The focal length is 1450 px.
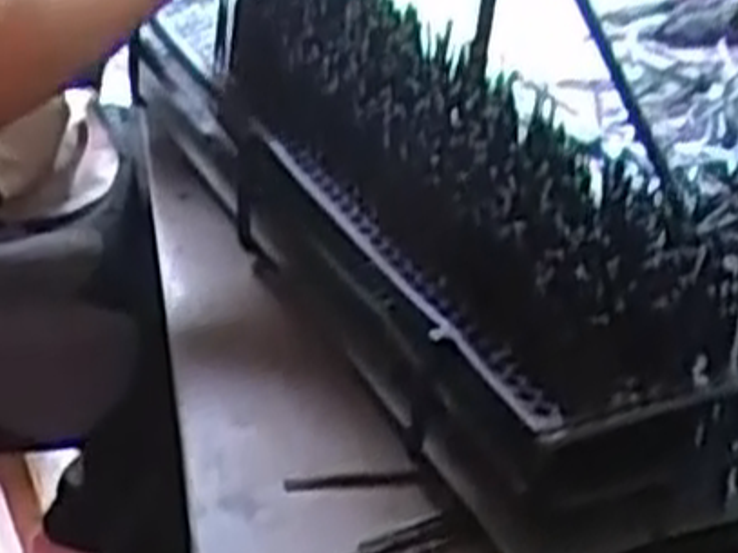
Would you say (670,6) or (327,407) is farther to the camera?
(670,6)

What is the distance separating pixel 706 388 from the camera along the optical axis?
2.064 ft

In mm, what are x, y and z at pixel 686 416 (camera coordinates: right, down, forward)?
(136, 60, 637)

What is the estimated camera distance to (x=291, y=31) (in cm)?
84.2

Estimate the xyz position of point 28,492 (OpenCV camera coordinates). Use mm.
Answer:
(-304, 193, 1280)

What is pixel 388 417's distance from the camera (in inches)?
28.46

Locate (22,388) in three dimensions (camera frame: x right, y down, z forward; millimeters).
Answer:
(-229, 75, 945)

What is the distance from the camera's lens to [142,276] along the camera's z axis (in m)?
0.912

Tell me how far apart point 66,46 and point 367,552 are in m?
0.483

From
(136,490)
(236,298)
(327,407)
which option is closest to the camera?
(327,407)

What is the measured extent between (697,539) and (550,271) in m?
0.144

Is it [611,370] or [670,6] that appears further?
[670,6]

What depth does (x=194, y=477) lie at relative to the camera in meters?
0.692

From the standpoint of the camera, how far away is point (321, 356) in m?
0.751

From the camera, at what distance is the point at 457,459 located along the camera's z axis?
68.7 cm

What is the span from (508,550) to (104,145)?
1.789 feet

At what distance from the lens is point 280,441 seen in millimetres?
712

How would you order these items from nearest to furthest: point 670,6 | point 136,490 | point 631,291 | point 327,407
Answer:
point 631,291, point 327,407, point 136,490, point 670,6

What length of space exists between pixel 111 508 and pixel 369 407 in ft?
1.470

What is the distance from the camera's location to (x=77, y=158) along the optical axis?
1051 mm

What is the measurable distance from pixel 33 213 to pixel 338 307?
315mm

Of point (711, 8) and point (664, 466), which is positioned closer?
point (664, 466)

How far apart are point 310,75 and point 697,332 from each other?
0.923ft
